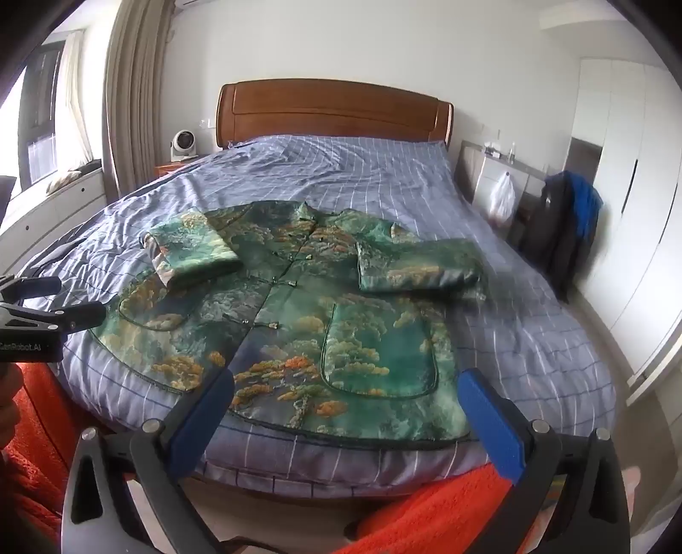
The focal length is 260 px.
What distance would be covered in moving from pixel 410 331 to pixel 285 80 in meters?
2.094

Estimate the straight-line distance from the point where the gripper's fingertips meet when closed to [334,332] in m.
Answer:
0.204

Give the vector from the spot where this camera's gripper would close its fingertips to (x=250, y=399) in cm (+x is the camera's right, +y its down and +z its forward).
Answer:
(-9.7, 7.5, 11.2)

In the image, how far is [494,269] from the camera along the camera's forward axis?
57.7 centimetres

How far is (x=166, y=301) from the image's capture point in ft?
1.108

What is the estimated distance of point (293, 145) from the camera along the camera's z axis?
4.816 feet

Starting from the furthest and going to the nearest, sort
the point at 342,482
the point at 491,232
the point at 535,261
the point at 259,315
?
the point at 535,261, the point at 491,232, the point at 259,315, the point at 342,482

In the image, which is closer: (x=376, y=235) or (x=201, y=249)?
(x=201, y=249)

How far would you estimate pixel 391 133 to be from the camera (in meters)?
1.670

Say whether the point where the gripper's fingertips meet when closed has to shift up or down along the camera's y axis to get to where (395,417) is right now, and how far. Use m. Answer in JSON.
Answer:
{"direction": "down", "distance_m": 0.095}

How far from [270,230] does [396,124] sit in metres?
1.637

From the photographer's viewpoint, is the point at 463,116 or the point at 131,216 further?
the point at 463,116

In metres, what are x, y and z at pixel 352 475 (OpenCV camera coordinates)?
(0.010, 0.210, 0.245)

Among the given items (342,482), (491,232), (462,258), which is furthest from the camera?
(491,232)

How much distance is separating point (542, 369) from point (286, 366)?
0.403 meters

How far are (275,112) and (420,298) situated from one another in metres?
1.940

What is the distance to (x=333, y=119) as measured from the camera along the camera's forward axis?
1.628 meters

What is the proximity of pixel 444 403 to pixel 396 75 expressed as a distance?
2203mm

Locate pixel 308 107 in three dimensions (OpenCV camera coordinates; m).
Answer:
(-0.265, -1.385, 1.586)

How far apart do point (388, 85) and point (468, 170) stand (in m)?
0.924

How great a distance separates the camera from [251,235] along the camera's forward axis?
0.543 metres

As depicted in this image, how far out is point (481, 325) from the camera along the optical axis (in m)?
0.423

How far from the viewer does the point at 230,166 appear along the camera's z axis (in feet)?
3.752

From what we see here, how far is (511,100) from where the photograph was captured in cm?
144.3

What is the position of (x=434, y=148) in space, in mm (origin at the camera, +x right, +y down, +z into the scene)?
(668, -1062, 1639)

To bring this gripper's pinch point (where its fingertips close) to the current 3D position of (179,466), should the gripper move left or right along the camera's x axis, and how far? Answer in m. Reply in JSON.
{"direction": "left", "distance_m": 0.053}
